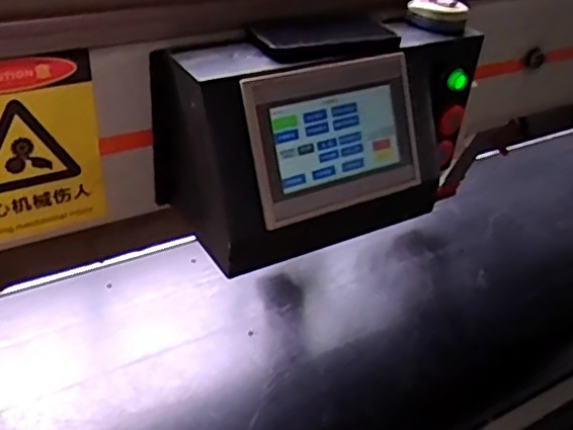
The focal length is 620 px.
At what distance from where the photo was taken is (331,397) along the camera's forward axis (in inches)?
35.17

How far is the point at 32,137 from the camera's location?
586 mm

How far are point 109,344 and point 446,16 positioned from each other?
0.639 meters

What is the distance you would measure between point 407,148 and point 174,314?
0.469 metres

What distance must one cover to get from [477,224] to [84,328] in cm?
77.0

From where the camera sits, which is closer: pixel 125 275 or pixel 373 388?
pixel 373 388

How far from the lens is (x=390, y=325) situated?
1018 millimetres

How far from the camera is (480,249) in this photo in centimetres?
122.1

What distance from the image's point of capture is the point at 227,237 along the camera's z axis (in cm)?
59.7

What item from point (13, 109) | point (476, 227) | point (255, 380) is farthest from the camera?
point (476, 227)

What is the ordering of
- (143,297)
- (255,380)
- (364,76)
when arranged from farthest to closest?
(143,297) > (255,380) > (364,76)

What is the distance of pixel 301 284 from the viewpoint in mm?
1110

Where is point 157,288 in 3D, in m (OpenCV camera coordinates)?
(-0.207, 0.118, 0.992)

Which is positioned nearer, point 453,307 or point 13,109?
point 13,109

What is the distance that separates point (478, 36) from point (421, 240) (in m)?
0.538

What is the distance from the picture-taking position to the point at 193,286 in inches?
38.80

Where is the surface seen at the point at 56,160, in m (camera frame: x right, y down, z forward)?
(-0.229, -0.054, 0.611)

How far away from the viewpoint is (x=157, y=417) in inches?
31.85

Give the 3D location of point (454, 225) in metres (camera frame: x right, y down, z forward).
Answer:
(0.327, 0.019, 1.222)

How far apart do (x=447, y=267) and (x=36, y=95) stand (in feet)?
2.595

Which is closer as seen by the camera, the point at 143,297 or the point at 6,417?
the point at 6,417

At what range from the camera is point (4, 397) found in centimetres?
81.7

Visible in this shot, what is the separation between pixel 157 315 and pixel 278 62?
1.617ft
